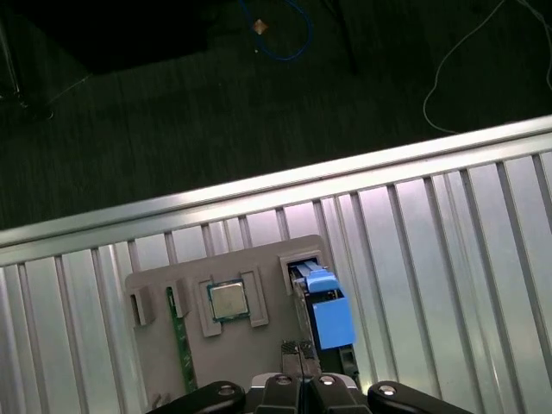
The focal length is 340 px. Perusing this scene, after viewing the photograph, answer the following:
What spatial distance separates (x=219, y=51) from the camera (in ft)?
3.95

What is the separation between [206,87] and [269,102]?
22.7cm

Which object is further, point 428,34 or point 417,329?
point 428,34

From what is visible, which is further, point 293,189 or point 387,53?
point 387,53

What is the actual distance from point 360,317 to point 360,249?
69 mm

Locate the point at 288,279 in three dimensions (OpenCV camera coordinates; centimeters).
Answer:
(1.1, 6.1, 30.7)

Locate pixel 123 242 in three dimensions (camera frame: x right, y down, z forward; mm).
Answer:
(-158, 33, 353)

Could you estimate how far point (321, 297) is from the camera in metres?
0.20

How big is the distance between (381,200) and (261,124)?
0.89 meters

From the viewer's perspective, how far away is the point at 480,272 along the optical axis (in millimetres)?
349

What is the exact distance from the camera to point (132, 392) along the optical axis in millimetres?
342

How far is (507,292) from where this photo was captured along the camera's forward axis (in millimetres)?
347

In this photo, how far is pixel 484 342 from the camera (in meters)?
0.34

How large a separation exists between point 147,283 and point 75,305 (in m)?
0.08

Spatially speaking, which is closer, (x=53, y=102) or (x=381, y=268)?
(x=381, y=268)

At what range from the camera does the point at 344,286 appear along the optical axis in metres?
0.35

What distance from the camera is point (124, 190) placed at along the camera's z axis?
116.6 centimetres

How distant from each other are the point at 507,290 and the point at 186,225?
1.109ft

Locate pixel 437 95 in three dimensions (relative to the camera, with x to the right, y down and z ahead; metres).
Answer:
(0.571, -0.408, 1.195)

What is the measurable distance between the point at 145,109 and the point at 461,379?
3.894ft

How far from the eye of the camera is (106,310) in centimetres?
34.9
